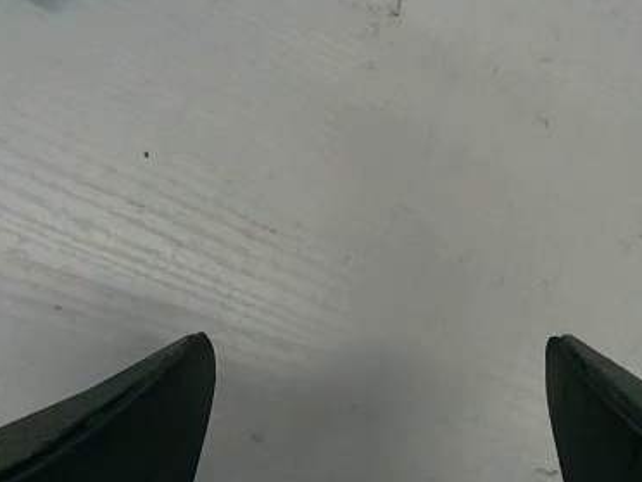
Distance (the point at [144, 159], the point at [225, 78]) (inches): 1.4
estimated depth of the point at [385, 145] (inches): 8.8
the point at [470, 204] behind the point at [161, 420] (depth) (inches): 4.3
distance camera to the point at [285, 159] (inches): 8.5
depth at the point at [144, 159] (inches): 8.0
